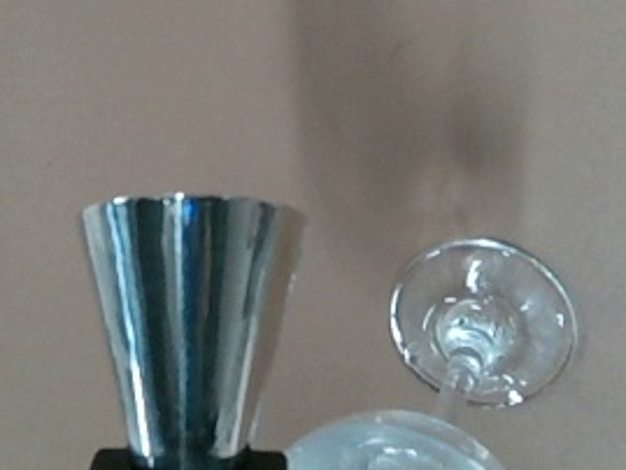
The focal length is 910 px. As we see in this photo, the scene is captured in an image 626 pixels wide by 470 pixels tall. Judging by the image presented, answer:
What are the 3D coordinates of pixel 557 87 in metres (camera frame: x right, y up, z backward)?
(0.082, 0.050, -0.309)

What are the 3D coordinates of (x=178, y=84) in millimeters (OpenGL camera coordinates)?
(-54, 60, -355)

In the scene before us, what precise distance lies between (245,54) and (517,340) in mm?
149

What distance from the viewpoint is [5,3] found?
1.203 feet

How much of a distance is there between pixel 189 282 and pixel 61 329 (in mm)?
301

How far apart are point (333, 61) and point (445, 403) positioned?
0.14 meters

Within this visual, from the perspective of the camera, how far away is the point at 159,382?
5.59 inches

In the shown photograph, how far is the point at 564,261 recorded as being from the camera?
0.33 metres

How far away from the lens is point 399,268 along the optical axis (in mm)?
353

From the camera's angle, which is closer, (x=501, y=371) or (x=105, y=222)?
(x=105, y=222)

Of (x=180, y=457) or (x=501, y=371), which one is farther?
(x=501, y=371)

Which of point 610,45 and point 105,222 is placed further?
point 610,45

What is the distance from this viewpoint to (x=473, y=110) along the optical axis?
12.64 inches

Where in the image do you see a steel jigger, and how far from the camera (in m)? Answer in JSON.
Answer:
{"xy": [191, 329], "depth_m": 0.141}

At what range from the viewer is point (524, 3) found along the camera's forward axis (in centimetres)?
30.2

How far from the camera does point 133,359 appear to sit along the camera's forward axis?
0.14 meters

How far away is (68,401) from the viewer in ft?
1.44

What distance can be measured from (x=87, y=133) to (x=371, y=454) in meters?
0.21
